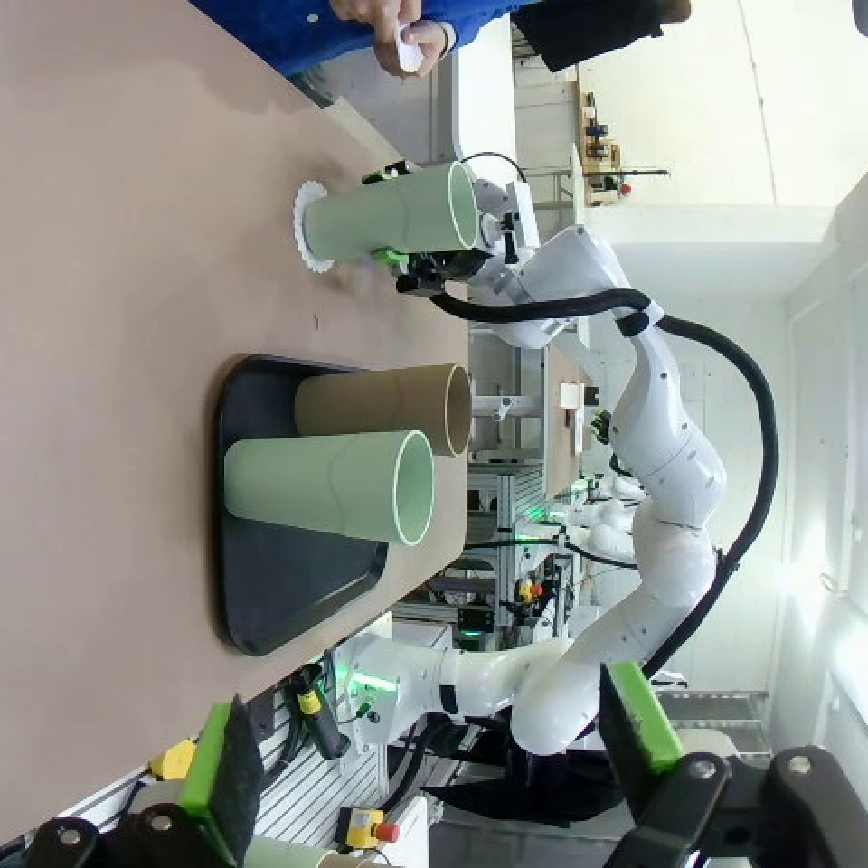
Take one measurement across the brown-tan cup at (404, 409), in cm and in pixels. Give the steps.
Real size ≈ 16.4 cm
Edge pixels: (295, 409), (471, 409)
Size in pixels = 471 - 295 = 176 px
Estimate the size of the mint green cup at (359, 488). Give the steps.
Real size ≈ 16.2 cm
Edge pixels: (225, 488), (433, 488)
Size in pixels = 433 - 225 = 208 px
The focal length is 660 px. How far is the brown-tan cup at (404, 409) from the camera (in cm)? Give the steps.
Distance = focal length · real size / size in pixels = 660 · 16.4 / 176 = 61.5 cm
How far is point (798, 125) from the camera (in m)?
3.422
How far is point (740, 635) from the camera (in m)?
4.686
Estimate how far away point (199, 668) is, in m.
0.488
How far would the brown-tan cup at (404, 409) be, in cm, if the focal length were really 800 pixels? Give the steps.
Distance = focal length · real size / size in pixels = 800 · 16.4 / 176 = 74.5 cm
